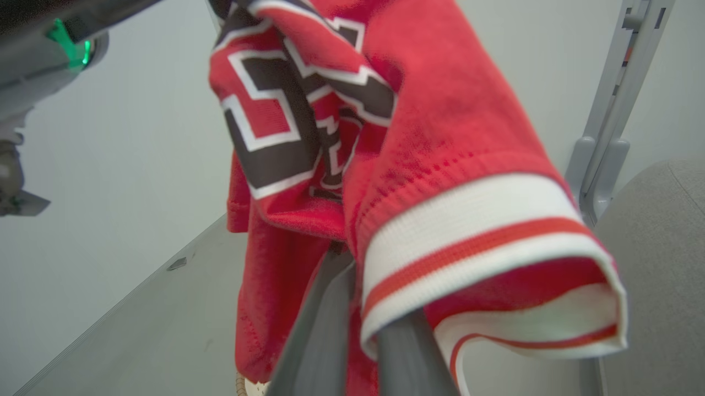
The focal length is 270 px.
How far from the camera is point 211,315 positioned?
63.9 cm

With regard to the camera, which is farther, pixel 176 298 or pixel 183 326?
pixel 176 298

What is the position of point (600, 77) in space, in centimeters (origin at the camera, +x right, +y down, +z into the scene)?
(51.5, -25.0, 53.7)

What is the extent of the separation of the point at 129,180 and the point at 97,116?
14.3 cm

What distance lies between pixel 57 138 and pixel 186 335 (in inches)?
18.70

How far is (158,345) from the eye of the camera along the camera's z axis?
595 millimetres

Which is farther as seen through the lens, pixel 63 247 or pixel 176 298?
pixel 176 298

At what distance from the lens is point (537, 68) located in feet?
1.885

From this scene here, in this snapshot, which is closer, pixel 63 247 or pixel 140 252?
pixel 63 247

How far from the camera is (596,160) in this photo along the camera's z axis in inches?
24.22

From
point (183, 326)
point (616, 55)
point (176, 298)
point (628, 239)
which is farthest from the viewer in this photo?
point (176, 298)

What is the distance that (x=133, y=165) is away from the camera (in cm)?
59.6

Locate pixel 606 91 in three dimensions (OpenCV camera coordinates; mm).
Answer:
(535, -225, 546)

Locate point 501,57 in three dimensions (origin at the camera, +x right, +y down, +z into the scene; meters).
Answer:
(0.332, -0.313, 0.590)

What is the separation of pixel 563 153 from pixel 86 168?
1054mm

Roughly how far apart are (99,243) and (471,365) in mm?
783

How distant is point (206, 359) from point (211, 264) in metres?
0.286

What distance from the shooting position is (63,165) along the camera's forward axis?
19.31 inches

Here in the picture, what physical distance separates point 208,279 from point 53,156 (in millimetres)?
429

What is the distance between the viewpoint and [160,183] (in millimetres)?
655

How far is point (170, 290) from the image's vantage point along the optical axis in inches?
28.44

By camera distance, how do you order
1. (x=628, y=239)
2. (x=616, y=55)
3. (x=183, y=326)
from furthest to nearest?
(x=183, y=326)
(x=616, y=55)
(x=628, y=239)

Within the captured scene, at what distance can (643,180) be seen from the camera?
1.210 feet
